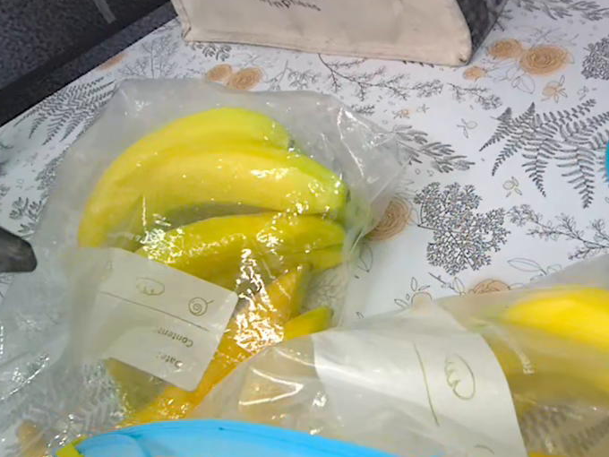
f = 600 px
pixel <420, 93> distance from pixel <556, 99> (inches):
4.6
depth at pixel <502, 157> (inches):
16.7
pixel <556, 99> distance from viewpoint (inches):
17.4
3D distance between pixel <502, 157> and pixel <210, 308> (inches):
9.0
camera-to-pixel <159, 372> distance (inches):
12.7
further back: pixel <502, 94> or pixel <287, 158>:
pixel <502, 94>
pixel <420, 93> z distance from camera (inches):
20.1
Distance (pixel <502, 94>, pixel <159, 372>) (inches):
12.7
